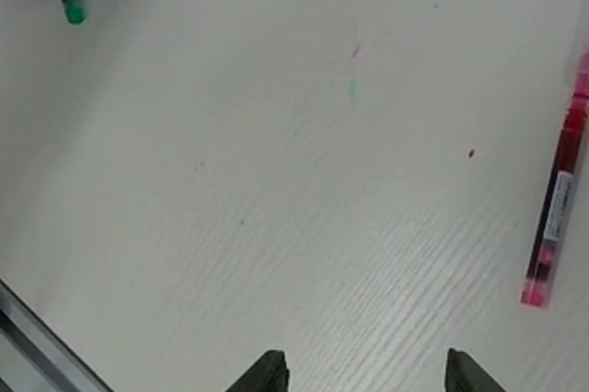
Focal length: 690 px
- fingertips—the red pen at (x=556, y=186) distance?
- 17.4 cm
